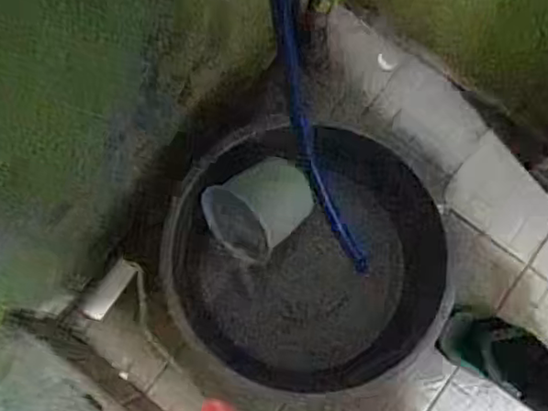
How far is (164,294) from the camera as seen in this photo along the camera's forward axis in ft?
3.212

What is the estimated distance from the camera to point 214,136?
93.4 centimetres

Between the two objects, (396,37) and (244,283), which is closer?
(244,283)

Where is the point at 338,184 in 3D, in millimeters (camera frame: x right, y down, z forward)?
(97, -31, 965)

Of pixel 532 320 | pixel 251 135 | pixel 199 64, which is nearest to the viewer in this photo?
pixel 199 64

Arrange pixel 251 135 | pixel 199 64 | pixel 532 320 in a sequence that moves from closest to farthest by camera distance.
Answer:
pixel 199 64 < pixel 251 135 < pixel 532 320

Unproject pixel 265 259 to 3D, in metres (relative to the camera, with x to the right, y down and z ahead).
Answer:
(-0.013, 0.085, 1.003)

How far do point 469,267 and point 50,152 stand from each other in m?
0.719

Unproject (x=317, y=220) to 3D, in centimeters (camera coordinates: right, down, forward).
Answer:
(6.7, 2.4, 98.5)

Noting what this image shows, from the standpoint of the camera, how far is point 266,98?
0.921 m

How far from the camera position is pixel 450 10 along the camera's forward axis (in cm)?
112.2

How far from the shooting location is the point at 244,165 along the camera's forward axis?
0.956 meters

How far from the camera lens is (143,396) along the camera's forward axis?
3.425ft

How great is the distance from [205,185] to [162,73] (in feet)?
0.575

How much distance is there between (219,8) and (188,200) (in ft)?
0.928

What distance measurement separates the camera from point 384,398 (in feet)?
3.451

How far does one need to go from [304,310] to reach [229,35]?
45.3 centimetres

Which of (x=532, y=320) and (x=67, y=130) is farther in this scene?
(x=532, y=320)

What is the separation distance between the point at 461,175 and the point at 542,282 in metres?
0.230

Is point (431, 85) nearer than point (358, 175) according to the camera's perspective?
No

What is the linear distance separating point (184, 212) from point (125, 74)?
222mm

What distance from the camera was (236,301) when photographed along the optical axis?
1.010m

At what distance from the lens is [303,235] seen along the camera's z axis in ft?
3.263
